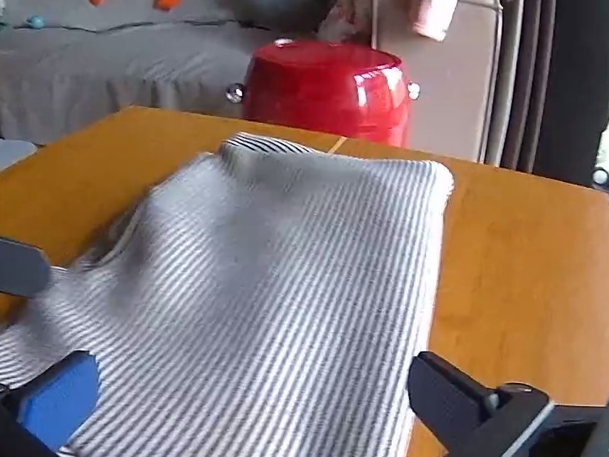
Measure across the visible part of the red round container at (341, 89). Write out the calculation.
Actual size: about 24.5 cm
Edge pixels: (248, 72), (410, 101)
Size in the image = sqrt((410 - 248)^2 + (101 - 72)^2) = 165 px
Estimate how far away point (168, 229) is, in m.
0.303
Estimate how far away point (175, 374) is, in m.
0.211
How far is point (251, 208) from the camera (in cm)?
32.6
